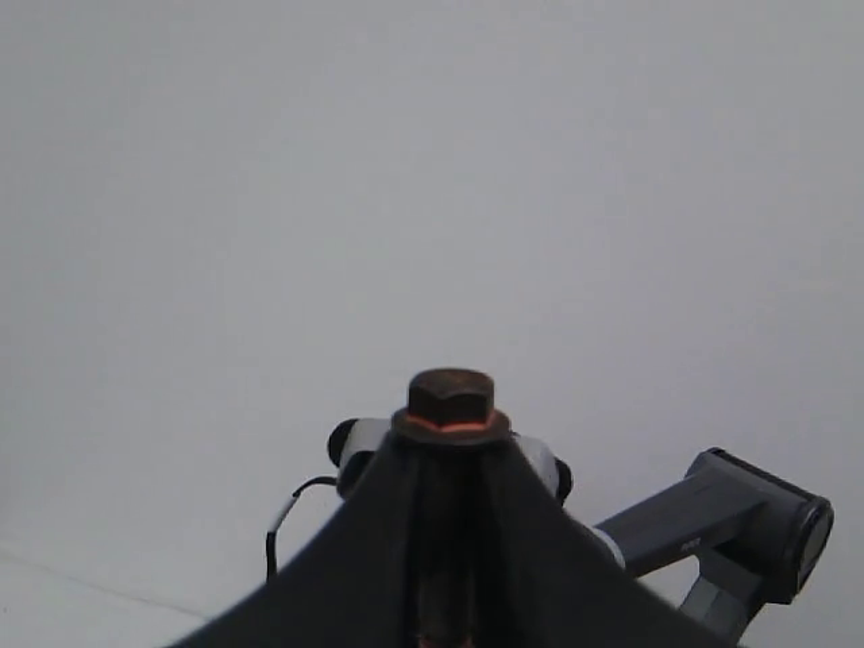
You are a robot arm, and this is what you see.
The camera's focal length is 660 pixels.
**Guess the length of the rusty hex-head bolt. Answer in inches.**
0.5

